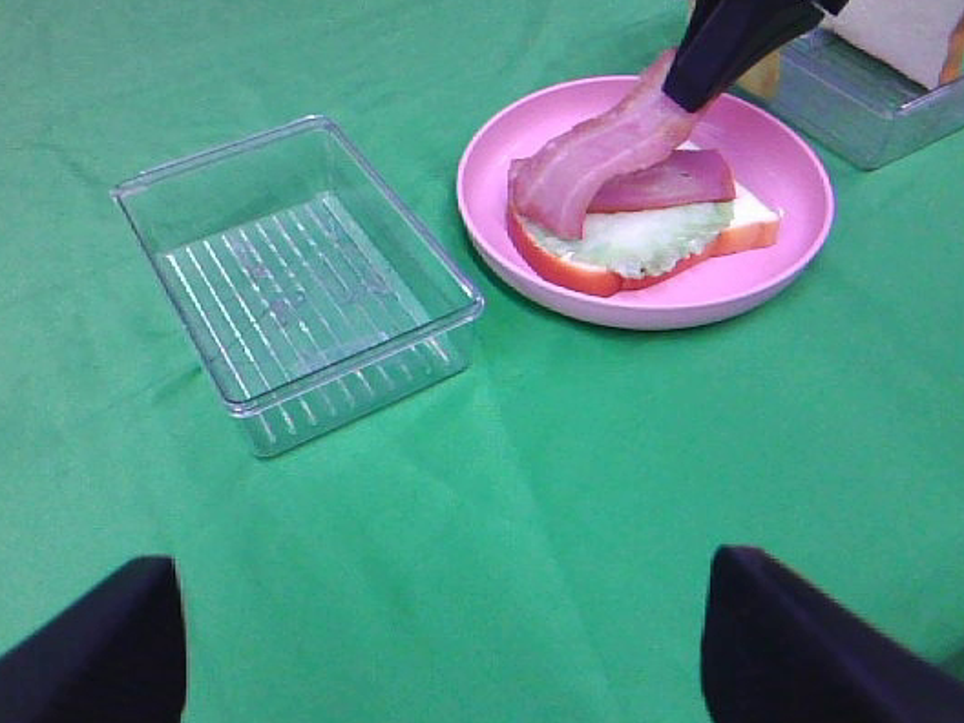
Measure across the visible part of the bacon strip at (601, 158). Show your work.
Physical size ≈ 9.8 cm
Endpoints: (524, 215), (677, 104)
Size in pixels = sqrt((677 - 524)^2 + (215 - 104)^2) = 189 px
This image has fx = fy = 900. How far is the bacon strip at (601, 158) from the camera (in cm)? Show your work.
Distance from the camera = focal length * physical size / size in pixels = 900 * 9.8 / 189 = 46.7 cm
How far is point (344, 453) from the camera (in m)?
0.438
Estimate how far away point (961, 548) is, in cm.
39.5
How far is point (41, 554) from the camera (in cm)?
40.7
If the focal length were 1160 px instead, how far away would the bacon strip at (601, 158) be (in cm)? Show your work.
Distance from the camera = focal length * physical size / size in pixels = 1160 * 9.8 / 189 = 60.1 cm
